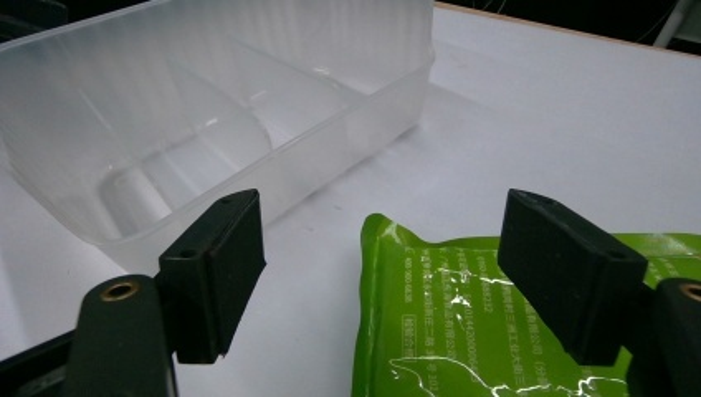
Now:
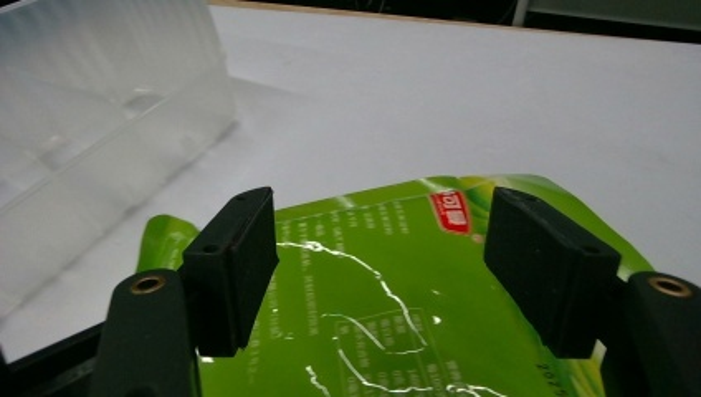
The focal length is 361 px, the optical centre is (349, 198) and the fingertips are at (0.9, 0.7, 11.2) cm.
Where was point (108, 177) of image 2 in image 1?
[312, 162]
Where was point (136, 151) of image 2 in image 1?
[340, 140]
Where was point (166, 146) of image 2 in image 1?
[359, 139]
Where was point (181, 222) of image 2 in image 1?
[392, 224]
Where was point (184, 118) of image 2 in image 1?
[384, 114]
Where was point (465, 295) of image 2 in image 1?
out of view
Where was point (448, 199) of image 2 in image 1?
out of view
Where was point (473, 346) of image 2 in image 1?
out of view
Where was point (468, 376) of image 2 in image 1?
out of view
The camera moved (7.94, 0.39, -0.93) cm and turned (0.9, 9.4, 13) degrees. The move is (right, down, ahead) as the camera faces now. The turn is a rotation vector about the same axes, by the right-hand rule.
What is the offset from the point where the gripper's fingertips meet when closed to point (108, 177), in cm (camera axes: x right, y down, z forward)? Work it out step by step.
Match in image 1: (312, 162)
Lens distortion: small
Without the rotation = (312, 162) rotated by (-0.9, -9.4, -13) degrees = (244, 183)
Disparity in x = 244 − 108 = 136 px
Pixels from centre = 244 − 349 = -105 px
Depth = (focal length × move right − pixels from centre × move ahead) / disparity = (361 × 7.94 − (-105) × (-0.93)) / 136 = (2866.34 − 97.65) / 136 = 2768.69 / 136 = 20.4 cm
Right of the camera ≈ -13.8 cm
Down from the camera ≈ -1.2 cm
Offset = (right, down, depth) − fingertips = (-13.8, -1.2, 20.4) − (0.9, 0.7, 11.2) = (-14.7, -1.9, 9.2) cm
Would closing now pinch that exact spot? no
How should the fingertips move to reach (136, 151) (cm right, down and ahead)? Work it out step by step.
Match in image 1: (340, 140)
Lens distortion: small
Without the rotation = (340, 140) rotated by (-0.9, -9.4, -13) degrees = (268, 155)
Disparity in x = 268 − 136 = 132 px
Pixels from centre = 268 − 349 = -81 px
Depth = (focal length × move right − pixels from centre × move ahead) / disparity = (361 × 7.94 − (-81) × (-0.93)) / 132 = (2866.34 − 75.33) / 132 = 2791.01 / 132 = 21.1 cm
Right of the camera ≈ -12.6 cm
Down from the camera ≈ -2.8 cm
Offset = (right, down, depth) − fingertips = (-12.6, -2.8, 21.1) − (0.9, 0.7, 11.2) = (-13.5, -3.5, 9.9) cm
Would closing now pinch that exact spot? no
